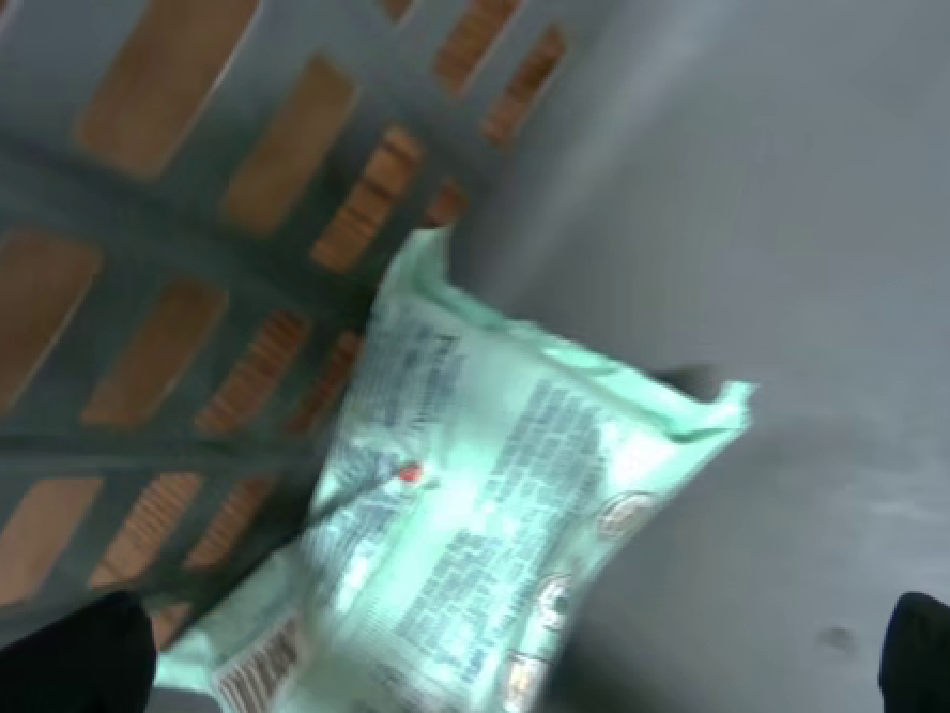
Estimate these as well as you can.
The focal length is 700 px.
Are the fingertips left or right of the barcode at (253, 677) from this viewpoint? right
Across the image, toward the pale green wipes pack at (514, 450), which way does the barcode at (253, 677) need to go? Left or right? right
Which vertical direction in the frame gets the barcode at (253, 677) over to the pale green wipes pack at (514, 450)? up
